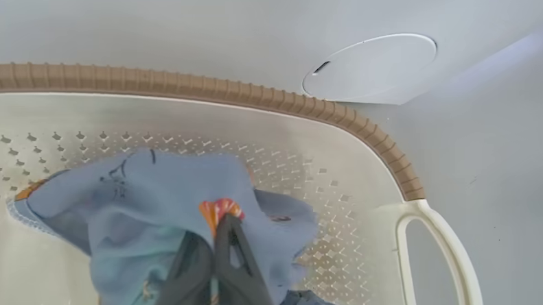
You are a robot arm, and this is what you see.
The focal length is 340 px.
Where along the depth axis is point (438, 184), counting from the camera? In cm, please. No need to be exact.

around 41 centimetres

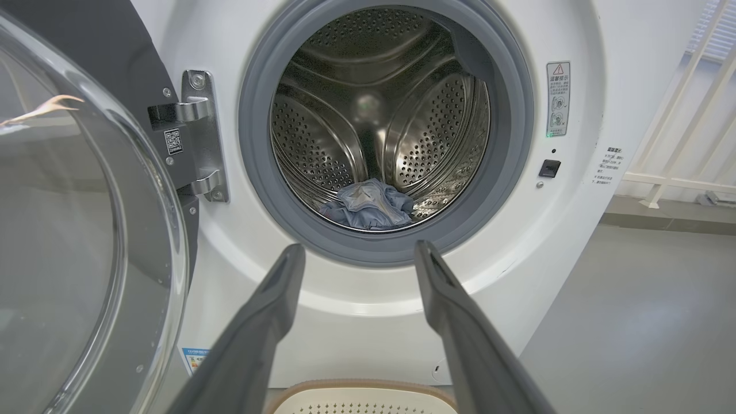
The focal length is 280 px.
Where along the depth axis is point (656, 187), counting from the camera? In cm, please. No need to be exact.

around 113 centimetres

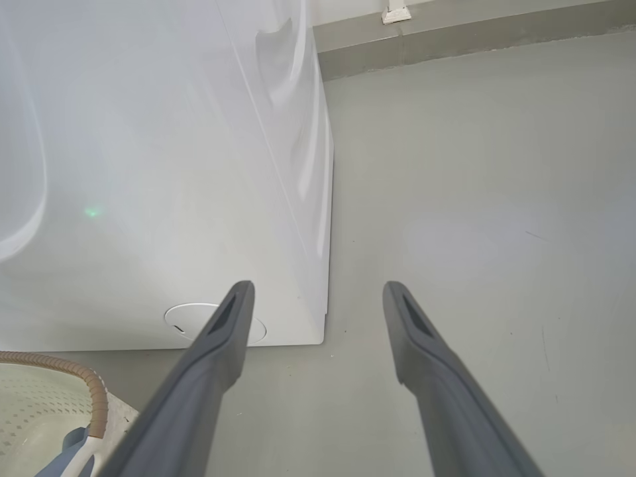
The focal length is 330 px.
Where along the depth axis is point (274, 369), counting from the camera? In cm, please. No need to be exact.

around 36 centimetres

